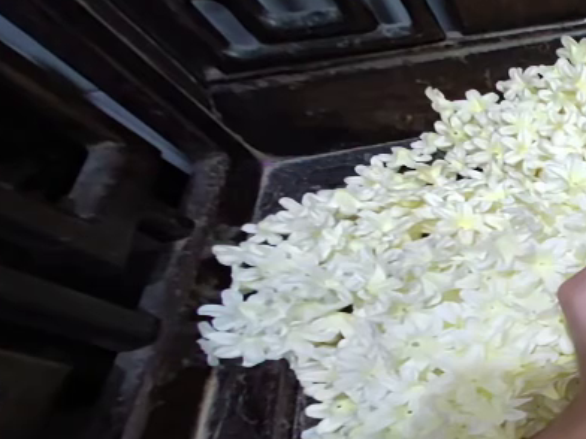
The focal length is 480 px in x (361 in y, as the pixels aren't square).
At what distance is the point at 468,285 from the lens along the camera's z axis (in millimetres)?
243

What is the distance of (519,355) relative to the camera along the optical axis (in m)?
0.210

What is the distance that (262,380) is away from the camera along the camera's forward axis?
13.23 inches

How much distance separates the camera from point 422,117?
46.1 cm

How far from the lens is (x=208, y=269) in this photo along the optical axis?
41.0 cm

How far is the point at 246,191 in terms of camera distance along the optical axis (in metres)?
0.485

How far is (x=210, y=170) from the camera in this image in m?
0.475

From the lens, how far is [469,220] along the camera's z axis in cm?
30.3

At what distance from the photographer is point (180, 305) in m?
0.377
